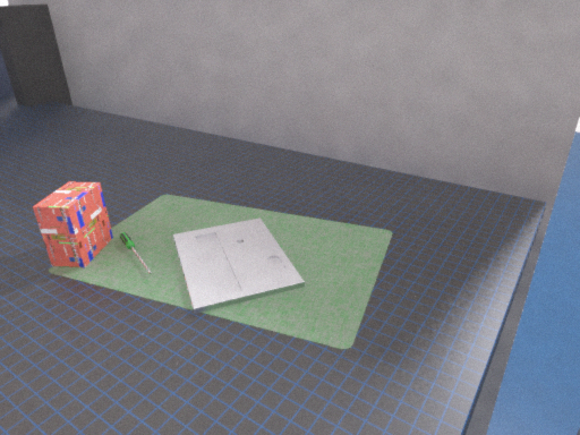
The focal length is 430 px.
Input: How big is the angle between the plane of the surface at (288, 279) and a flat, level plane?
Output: 2 deg
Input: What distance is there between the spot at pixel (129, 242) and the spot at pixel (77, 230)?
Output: 3.0 in
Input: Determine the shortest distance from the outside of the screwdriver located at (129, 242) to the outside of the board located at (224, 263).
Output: 1.6 in
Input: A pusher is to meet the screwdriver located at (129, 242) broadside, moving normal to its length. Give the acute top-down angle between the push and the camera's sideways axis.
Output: 34 deg
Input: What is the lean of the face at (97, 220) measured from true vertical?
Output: 0 deg
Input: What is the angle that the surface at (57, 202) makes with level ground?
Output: 2 deg
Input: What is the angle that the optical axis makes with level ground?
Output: 28 deg
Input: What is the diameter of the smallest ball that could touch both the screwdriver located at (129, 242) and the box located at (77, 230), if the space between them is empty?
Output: 0.6 in
